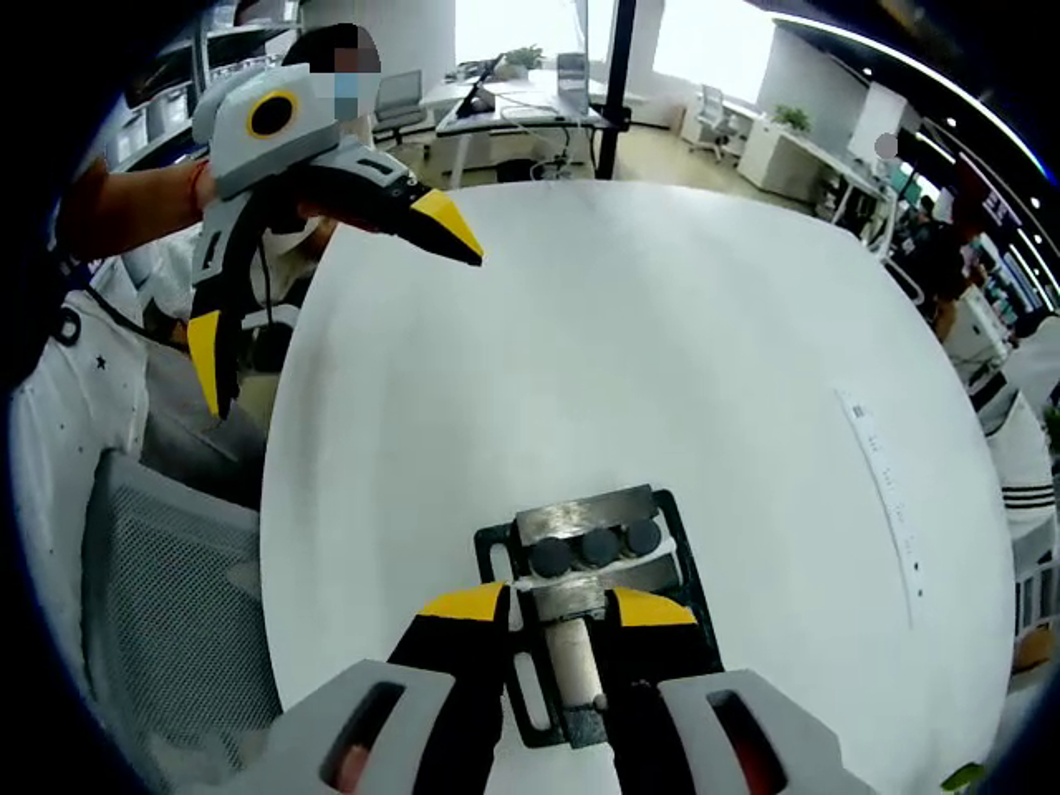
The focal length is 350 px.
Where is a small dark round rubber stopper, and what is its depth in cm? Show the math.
Position in the image: (550, 555)
Edge pixels: (530, 558), (572, 558)
Size in pixels = 572 − 530 = 42 px
Actual size ≈ 1.9 cm
Depth = focal length × actual size ÷ size in pixels = 350 × 1.9 ÷ 42 = 15.8 cm
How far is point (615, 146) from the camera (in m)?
0.582
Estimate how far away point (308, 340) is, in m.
0.295
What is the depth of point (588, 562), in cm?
16.0
